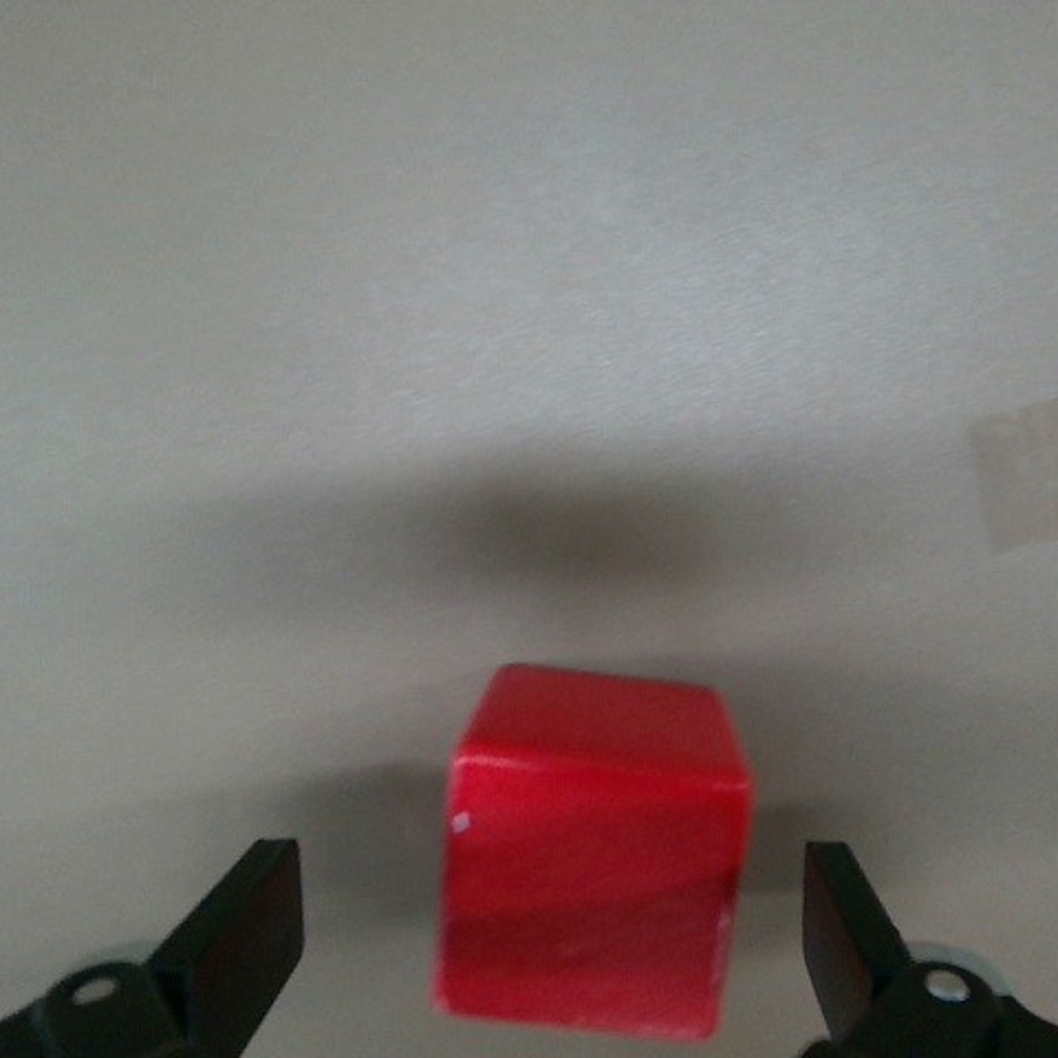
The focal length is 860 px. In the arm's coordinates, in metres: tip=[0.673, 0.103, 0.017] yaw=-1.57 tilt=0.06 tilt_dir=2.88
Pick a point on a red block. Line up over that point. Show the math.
Red block: pixel (591, 849)
Going straight down, the gripper lands at: (555, 861)
Error right in the picture ≈ 0.008 m
Error up in the picture ≈ 0.013 m
Picture right, in the arm's axes = (cos(yaw), sin(yaw)) = (cos(-1.57), sin(-1.57)) = (0.001, -1.000)
Picture up, in the arm's axes = (-sin(yaw), cos(yaw)) = (1.000, 0.001)
Move = error right * picture right + error up * picture up = 0.008 * (0.001, -1.000) + 0.013 * (1.000, 0.001) = (0.013, -0.008) m
New position = tip + move = (0.673, 0.103) + (0.013, -0.008) = (0.686, 0.095) m
Length of the move = sqrt(0.013^2 + (-0.008)^2) = 0.015 m
Lined up before the move (within 0.02 m)? 0.015 < 0.02, so yes
